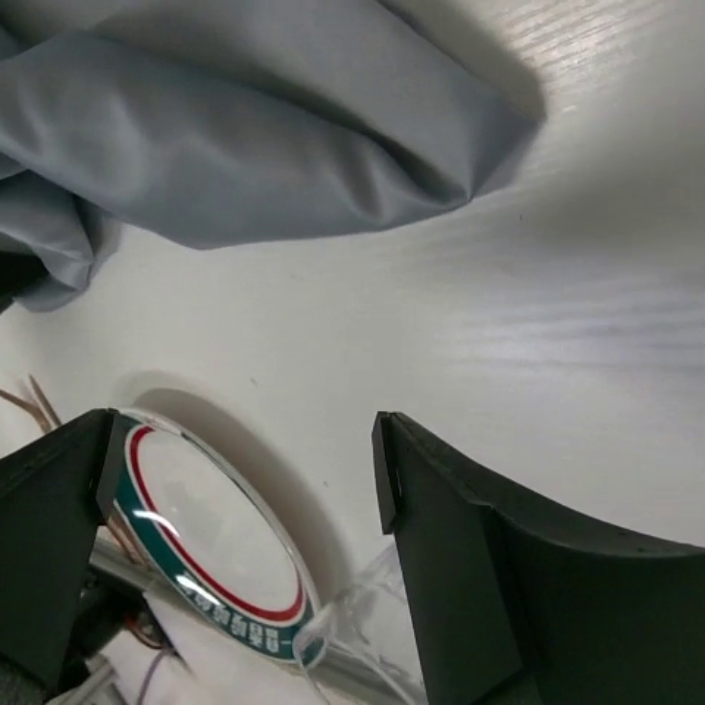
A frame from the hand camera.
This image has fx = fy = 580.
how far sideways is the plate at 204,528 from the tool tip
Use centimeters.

left by 3.9

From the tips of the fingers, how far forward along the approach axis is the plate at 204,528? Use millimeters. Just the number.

82

